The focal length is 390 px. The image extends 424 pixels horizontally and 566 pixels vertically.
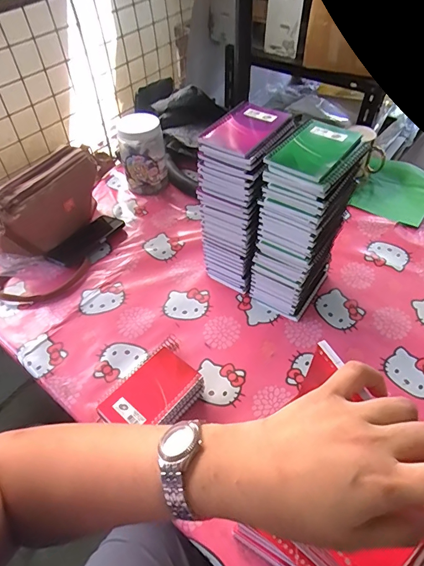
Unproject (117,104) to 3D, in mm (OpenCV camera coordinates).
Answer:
(-248, -467, 1023)

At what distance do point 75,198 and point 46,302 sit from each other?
8.84 inches

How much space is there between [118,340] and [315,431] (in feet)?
1.597

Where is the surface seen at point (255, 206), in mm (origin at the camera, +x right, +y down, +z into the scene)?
(64, -113, 578)

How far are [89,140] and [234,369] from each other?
732mm

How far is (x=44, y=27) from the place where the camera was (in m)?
0.782

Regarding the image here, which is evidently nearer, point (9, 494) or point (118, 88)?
point (9, 494)

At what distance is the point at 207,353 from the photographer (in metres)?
0.650

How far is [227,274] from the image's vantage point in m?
0.724

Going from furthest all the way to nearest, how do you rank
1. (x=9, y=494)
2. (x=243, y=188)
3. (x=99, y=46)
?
(x=99, y=46) > (x=243, y=188) > (x=9, y=494)

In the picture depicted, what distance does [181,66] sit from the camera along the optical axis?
1107 millimetres

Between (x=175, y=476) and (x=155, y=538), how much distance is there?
1.237ft

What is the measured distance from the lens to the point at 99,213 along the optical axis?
90.0 cm

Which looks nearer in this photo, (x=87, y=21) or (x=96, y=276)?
(x=96, y=276)

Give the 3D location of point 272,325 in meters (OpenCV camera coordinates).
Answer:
(0.106, 0.074, 0.681)

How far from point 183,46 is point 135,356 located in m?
0.887

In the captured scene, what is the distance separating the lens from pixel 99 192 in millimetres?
954

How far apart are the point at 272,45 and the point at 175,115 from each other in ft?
1.122

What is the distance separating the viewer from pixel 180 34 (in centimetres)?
105.1

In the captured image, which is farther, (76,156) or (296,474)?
(76,156)

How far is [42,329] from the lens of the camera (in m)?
0.683

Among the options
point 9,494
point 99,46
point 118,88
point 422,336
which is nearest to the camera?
point 9,494

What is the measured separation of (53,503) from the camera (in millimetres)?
265
